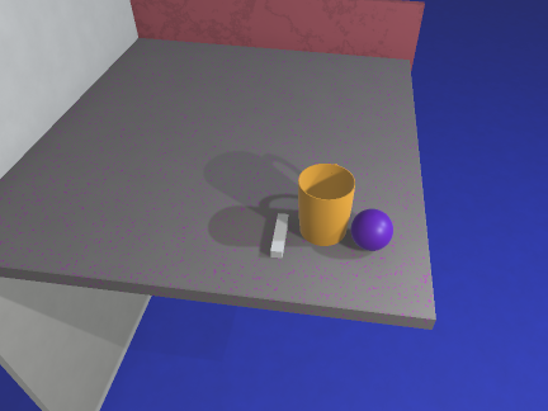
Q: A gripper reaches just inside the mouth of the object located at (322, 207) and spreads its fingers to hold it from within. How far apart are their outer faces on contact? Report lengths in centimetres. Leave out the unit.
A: 8
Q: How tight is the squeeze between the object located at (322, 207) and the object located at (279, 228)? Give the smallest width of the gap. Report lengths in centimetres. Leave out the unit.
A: 2
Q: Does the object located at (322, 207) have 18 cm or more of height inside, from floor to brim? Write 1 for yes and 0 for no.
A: 0
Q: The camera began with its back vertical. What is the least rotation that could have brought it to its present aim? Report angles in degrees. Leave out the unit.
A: 43
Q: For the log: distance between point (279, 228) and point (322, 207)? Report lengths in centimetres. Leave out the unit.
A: 10
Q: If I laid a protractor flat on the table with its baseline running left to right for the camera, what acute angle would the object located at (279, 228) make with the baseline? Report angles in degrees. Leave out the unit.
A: 82
